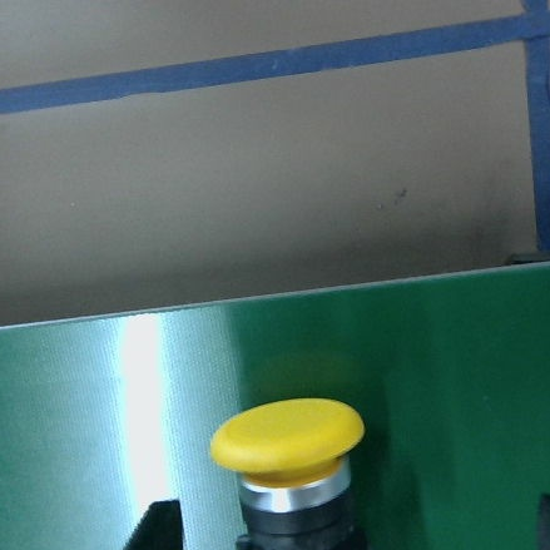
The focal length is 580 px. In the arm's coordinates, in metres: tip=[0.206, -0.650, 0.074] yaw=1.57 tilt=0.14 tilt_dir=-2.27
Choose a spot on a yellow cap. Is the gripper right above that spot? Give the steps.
Yellow cap: at (283, 444)
Where the gripper would land: (357, 514)
Error right in the image ~ -0.017 m
Error up in the image ~ 0.024 m
Image right, in the arm's axes = (cos(yaw), sin(yaw)) = (cos(1.57), sin(1.57)) = (0.001, 1.000)
Image up, in the arm's axes = (-sin(yaw), cos(yaw)) = (-1.000, 0.001)
Move = error right * image right + error up * image up = -0.017 * (0.001, 1.000) + 0.024 * (-1.000, 0.001) = (-0.024, -0.017) m
Goal = tip + move = (0.206, -0.650) + (-0.024, -0.017) = (0.182, -0.667) m
Distance to move = sqrt((-0.024)**2 + (-0.017)**2) = 0.029 m
Lined up (within 0.02 m)? 0.029 >= 0.02, so no
